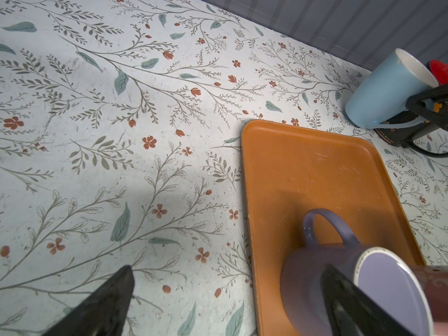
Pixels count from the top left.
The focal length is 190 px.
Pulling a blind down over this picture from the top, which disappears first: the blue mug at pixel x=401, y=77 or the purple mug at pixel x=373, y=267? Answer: the blue mug
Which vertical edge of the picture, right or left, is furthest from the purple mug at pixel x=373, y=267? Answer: left
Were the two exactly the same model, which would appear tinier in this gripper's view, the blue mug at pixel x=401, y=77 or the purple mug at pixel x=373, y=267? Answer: the blue mug
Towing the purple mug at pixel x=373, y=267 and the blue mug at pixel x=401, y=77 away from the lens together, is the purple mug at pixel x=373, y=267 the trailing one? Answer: yes
